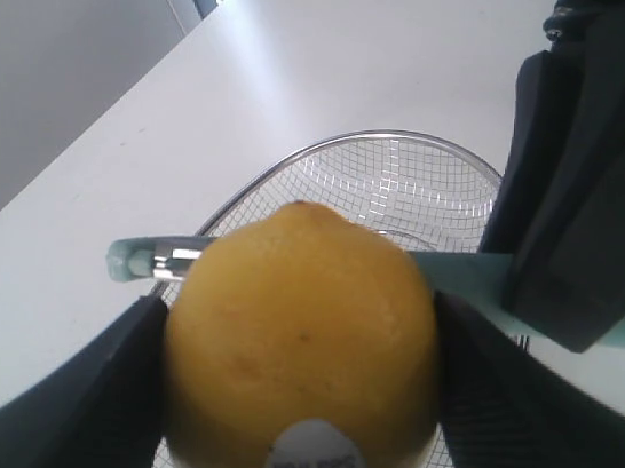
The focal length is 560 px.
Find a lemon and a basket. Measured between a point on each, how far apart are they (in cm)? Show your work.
Lemon: pixel (302, 347), depth ≈ 8.6 cm
Basket: pixel (412, 187), depth ≈ 37.7 cm
Offset in the image plane ≈ 8.3 cm
Depth offset = 37.7 − 8.6 = 29.1 cm
Distance = √(offset in the image plane² + depth offset²) = √(8.3² + 29.1²) = 30.3 cm
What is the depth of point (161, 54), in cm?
112.4
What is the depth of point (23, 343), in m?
0.436
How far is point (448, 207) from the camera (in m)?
0.363
